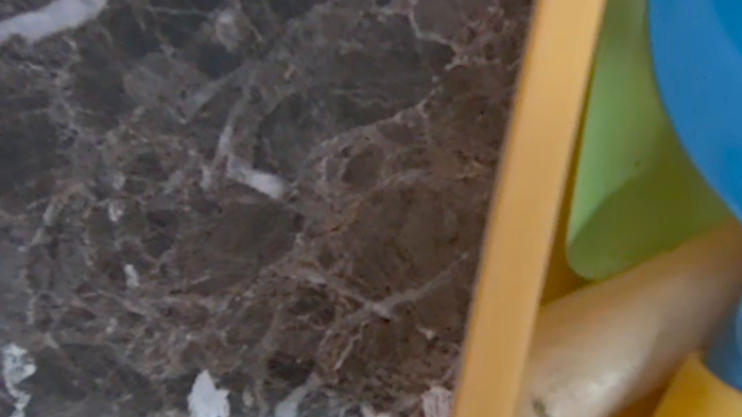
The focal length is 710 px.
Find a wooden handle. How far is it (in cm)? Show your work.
Location: (615, 334)
Edges: (596, 284), (662, 382)
Span in the image = √((662 - 596)² + (382 - 284)²) = 118 px
Real span ≈ 1.8 cm
Distance = focal length · real span / span in the image = 710 · 1.8 / 118 = 10.8 cm
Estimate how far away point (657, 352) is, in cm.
11.3
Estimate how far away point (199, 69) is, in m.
0.129
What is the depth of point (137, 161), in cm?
13.2
